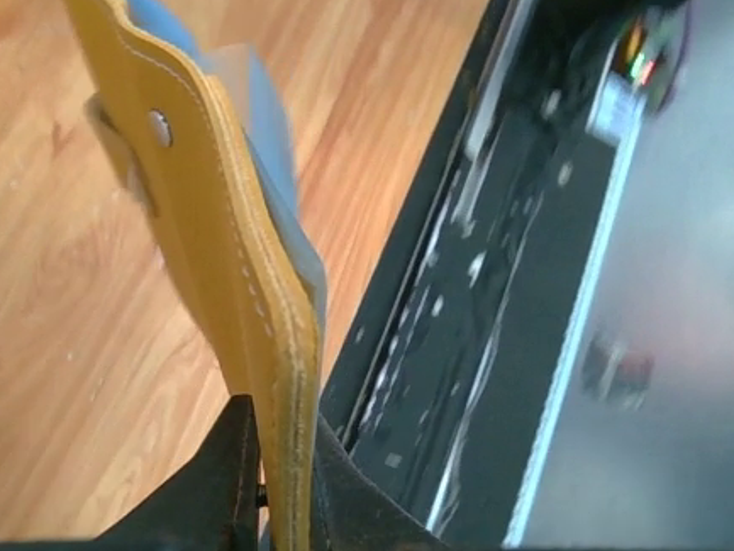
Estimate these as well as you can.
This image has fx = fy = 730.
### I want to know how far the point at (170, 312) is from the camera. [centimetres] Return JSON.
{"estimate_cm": 40.8}

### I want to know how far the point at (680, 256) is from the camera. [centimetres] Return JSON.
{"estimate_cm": 58.8}

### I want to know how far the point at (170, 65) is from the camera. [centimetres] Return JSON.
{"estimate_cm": 11.7}

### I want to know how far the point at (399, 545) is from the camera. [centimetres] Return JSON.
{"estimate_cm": 8.1}

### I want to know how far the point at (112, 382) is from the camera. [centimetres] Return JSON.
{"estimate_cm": 38.4}

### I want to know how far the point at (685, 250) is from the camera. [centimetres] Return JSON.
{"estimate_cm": 59.3}

